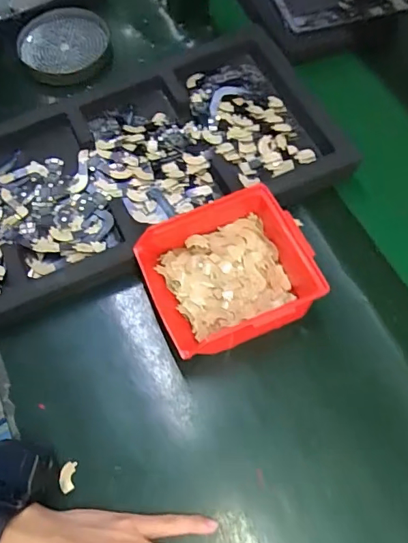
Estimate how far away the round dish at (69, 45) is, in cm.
60.4
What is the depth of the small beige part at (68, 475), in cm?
39.9
